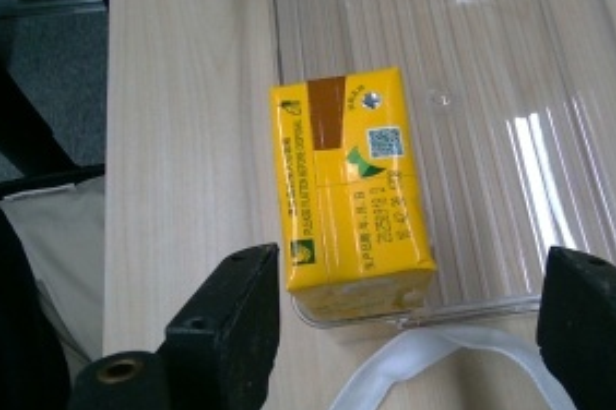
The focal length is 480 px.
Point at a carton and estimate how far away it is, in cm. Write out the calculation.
Pixel: (357, 186)
Opposite edges: (281, 208), (417, 187)
Apparent size = √((417 − 281)² + (208 − 187)²) = 138 px
Real size ≈ 3.8 cm
Depth = focal length × real size ÷ apparent size = 480 × 3.8 ÷ 138 = 13.2 cm
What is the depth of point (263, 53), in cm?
28.4
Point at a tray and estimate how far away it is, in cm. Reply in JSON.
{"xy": [577, 145], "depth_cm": 25.8}
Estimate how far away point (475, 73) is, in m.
0.274
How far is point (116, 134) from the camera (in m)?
0.269
